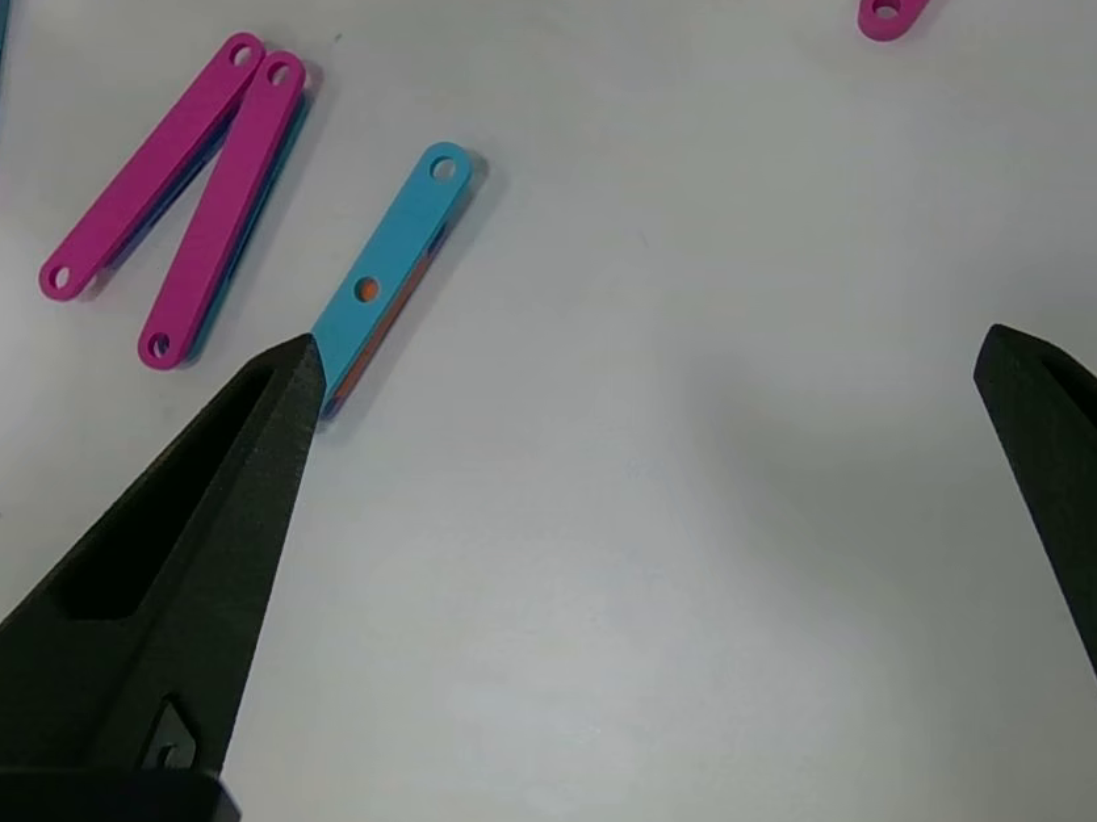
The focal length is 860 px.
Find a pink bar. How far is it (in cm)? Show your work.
Pixel: (279, 84)
Edge pixels: (156, 368), (291, 54)
Apparent size = sqrt((291 - 156)^2 + (368 - 54)^2) = 342 px
Actual size: about 12.8 cm
Distance from the camera = focal length * actual size / apparent size = 860 * 12.8 / 342 = 32.2 cm
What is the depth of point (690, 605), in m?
0.266
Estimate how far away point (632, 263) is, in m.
0.290
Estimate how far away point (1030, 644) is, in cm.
24.3
